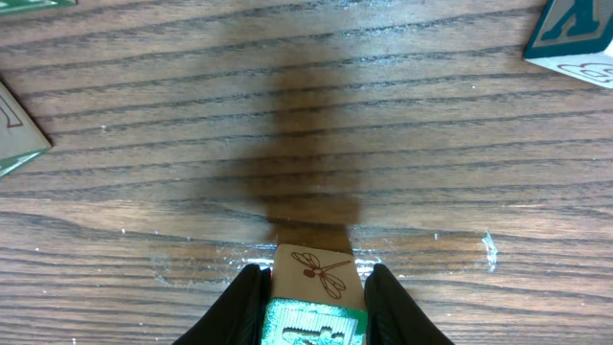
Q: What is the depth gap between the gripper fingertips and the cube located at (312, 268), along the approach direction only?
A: 1.1 centimeters
